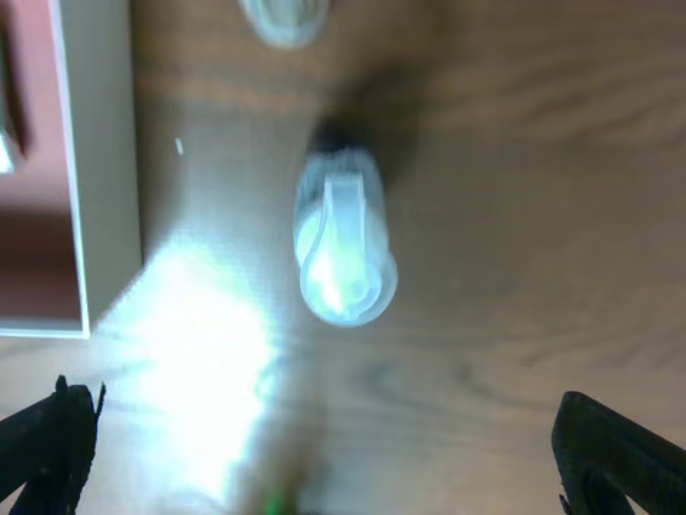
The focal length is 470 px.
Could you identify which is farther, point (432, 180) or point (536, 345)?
point (536, 345)

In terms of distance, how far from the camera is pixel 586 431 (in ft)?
0.28

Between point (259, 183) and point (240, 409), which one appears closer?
point (259, 183)

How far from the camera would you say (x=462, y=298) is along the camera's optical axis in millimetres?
359

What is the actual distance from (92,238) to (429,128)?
0.22m

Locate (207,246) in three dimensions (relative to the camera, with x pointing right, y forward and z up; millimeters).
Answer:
(-98, 331, 8)

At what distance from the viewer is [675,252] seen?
35.9cm

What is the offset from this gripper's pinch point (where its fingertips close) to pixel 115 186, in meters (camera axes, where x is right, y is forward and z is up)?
(-0.132, 0.176, 0.077)

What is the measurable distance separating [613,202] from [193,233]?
0.995 feet

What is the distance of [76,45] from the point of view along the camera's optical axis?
0.22 m

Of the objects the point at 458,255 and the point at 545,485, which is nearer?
the point at 458,255

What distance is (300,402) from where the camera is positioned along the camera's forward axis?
15.04 inches

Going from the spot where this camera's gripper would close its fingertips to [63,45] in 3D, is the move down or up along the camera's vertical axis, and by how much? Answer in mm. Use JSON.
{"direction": "up", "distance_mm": 131}

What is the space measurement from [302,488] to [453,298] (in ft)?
0.72

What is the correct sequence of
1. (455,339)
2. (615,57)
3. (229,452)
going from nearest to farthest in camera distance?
(615,57), (455,339), (229,452)

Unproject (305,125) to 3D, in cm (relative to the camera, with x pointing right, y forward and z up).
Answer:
(-2.5, 30.8, 8.8)

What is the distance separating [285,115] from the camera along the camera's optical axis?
0.999 ft

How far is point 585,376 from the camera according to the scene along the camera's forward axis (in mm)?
392

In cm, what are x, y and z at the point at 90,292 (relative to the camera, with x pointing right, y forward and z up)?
(-13.6, 24.4, -1.9)

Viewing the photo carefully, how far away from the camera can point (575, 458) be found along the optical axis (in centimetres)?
9.0

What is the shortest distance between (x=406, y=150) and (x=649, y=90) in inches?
6.55

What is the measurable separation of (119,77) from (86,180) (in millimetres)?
77

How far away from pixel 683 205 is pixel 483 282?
0.503 ft

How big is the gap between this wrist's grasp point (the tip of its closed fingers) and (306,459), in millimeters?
341

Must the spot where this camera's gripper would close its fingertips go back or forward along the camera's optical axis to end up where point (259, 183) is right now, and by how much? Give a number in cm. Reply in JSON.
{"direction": "forward", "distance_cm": 22.4}

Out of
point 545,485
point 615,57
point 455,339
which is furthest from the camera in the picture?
point 545,485

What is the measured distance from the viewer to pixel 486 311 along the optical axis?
0.36 metres
